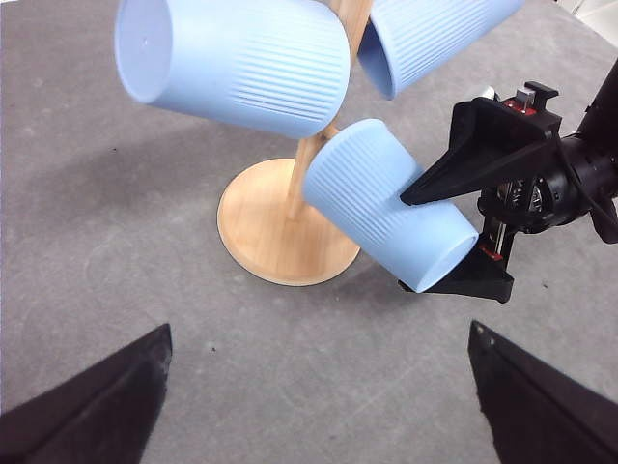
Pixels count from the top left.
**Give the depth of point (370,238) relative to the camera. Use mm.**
294 millimetres

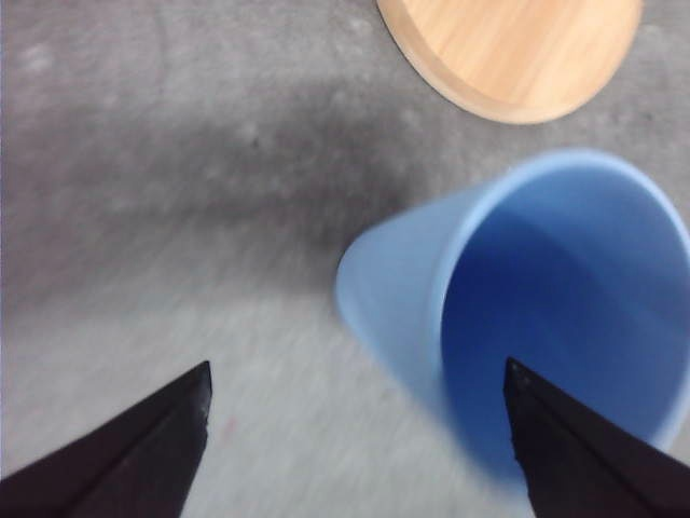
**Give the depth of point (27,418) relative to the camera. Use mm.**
175 millimetres

